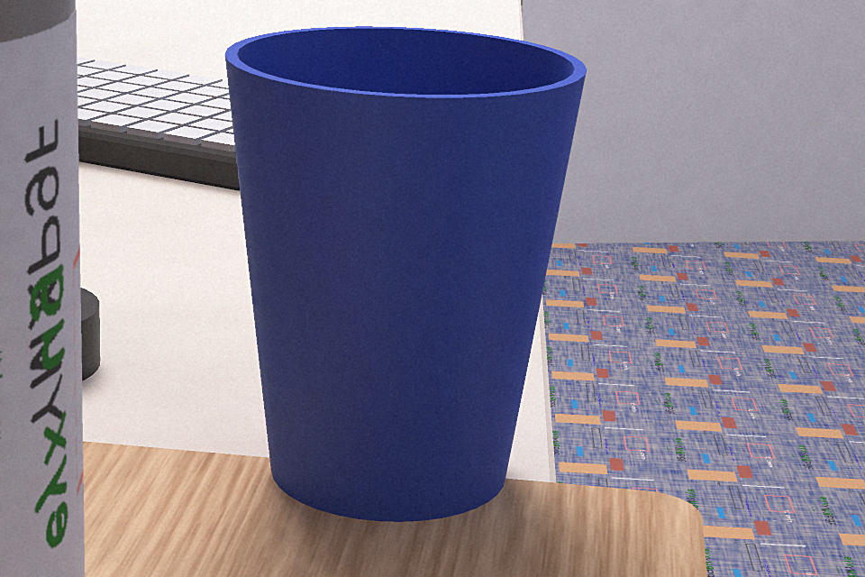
### What is the depth value of the spot at pixel (73, 67)?
[A] 41.2 cm
[B] 24.2 cm
B

### Would you say the spot at pixel (844, 461) is behind the spot at pixel (468, 205), depth-wise, from the camera's view?
[A] Yes
[B] No
A

### From the camera, how far is the spot at pixel (259, 30)?
[A] 175.5 cm
[B] 110.3 cm
[C] 279.3 cm
B

### Please report the distance between the lens and the cup @ (397, 253).
[A] 92.0 cm
[B] 42.0 cm
[C] 19.2 cm
B

### What is the depth value of the spot at pixel (470, 247)?
[A] 42.4 cm
[B] 86.2 cm
[C] 357.1 cm
[D] 175.5 cm
A

### Find the depth of the spot at pixel (101, 472).
[A] 75.1 cm
[B] 29.6 cm
[C] 119.8 cm
[D] 47.1 cm
D

